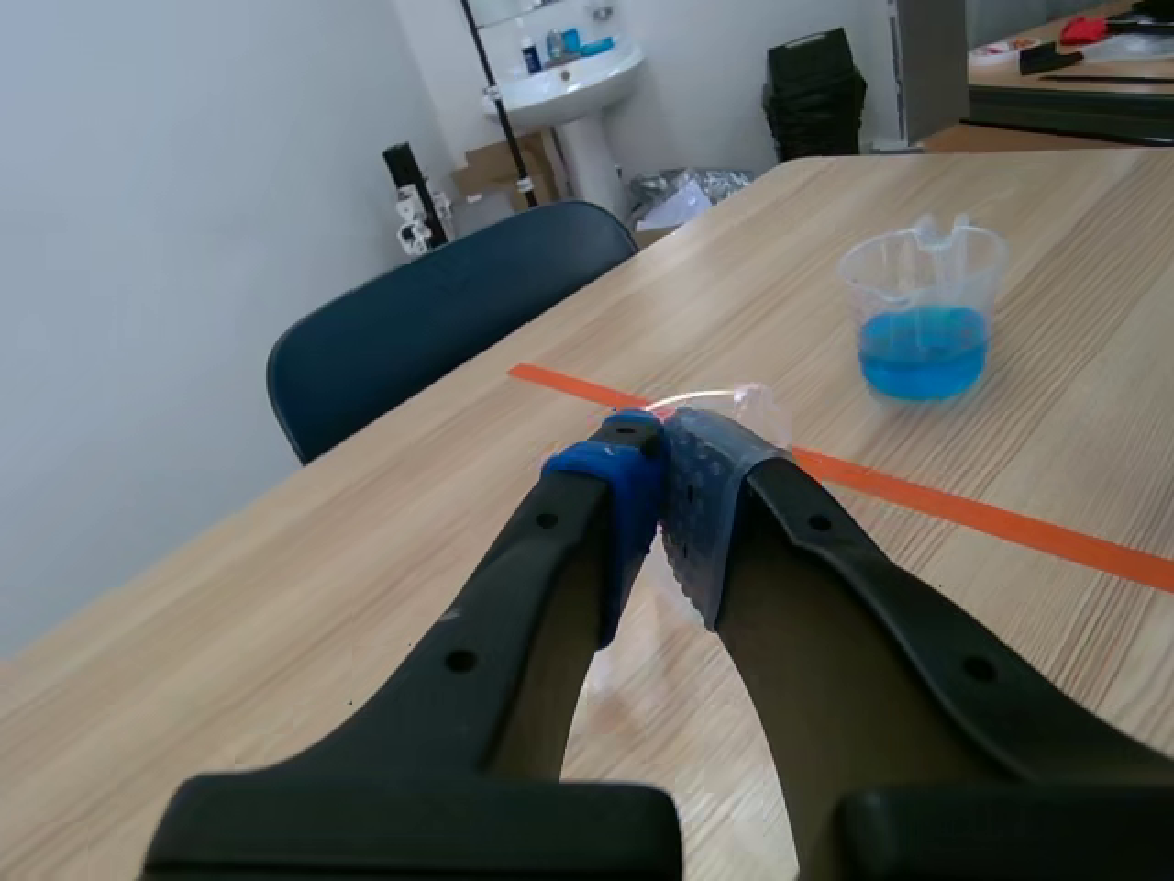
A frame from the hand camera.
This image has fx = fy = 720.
width of the blue solution at (x=923, y=353) - 2.9 inches
the orange strip at (x=1083, y=549) distance to camera - 13.4 inches
range the blue solution at (x=923, y=353) to the orange strip at (x=1083, y=549) - 5.8 inches
